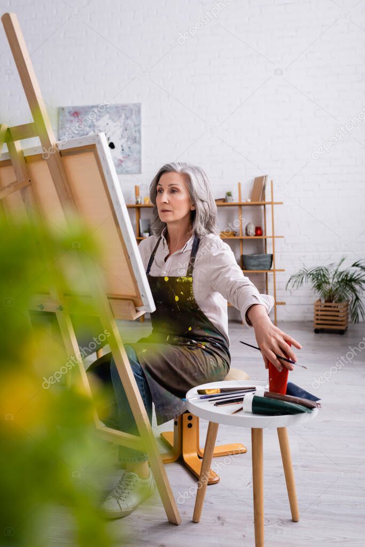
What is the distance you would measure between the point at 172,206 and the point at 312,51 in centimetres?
392

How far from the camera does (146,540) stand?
1378 mm

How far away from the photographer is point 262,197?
15.9 ft

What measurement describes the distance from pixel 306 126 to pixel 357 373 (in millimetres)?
2858

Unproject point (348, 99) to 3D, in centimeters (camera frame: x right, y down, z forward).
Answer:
(169, -177, 482)

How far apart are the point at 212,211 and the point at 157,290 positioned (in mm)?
378

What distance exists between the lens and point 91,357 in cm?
359

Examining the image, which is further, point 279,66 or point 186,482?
point 279,66

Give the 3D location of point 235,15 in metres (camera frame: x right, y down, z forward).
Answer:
(0.55, -2.70, 4.93)

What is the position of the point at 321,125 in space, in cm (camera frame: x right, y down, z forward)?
(144, -153, 488)

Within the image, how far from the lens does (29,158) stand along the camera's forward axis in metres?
1.11

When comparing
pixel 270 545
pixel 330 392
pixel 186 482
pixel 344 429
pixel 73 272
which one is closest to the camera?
pixel 73 272

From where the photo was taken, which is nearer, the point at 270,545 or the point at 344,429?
the point at 270,545

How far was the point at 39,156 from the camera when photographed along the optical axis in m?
1.09

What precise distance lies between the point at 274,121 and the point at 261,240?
4.10 feet

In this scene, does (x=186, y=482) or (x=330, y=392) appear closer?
(x=186, y=482)

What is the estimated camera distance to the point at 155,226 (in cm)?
194

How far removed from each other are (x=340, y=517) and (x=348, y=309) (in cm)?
321

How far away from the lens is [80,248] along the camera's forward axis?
1.23 ft

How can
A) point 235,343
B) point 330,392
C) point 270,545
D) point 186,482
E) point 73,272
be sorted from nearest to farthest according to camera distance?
point 73,272 → point 270,545 → point 186,482 → point 330,392 → point 235,343

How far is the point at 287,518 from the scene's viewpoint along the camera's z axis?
1493 mm

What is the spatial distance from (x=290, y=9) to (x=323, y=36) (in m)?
0.44

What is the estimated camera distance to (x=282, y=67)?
493cm
